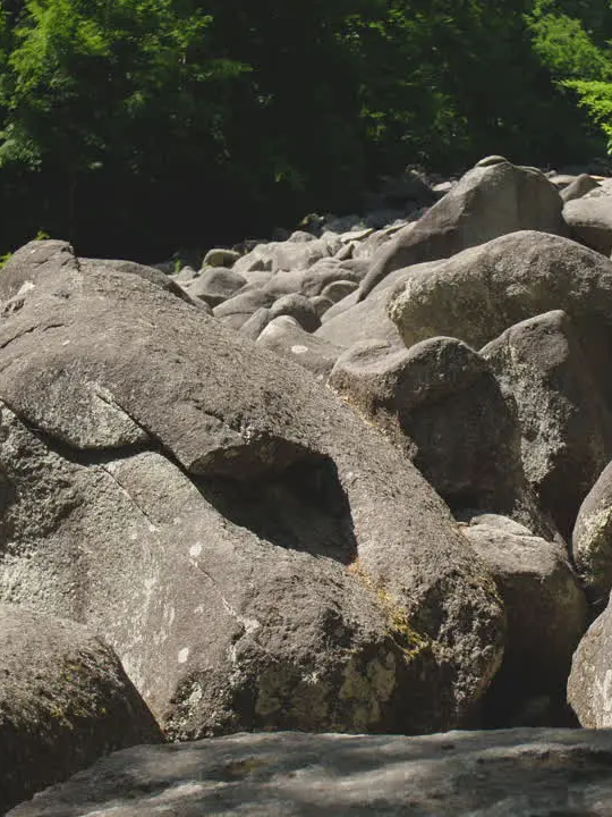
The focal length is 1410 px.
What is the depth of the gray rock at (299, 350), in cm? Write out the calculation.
Opposite edges: (266, 325), (333, 366)
Physical span ≈ 33.2 cm
Span in pixels = √((333 − 266)² + (366 − 325)²) = 79 px
Depth = focal length × physical span / span in pixels = 1410 × 33.2 / 79 = 592.6 cm
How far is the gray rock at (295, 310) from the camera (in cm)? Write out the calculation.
Opposite edges: (270, 305), (321, 323)
Physical span ≈ 31.9 cm
Span in pixels = √((321 − 270)² + (323 − 305)²) = 54 px
Depth = focal length × physical span / span in pixels = 1410 × 31.9 / 54 = 832.9 cm
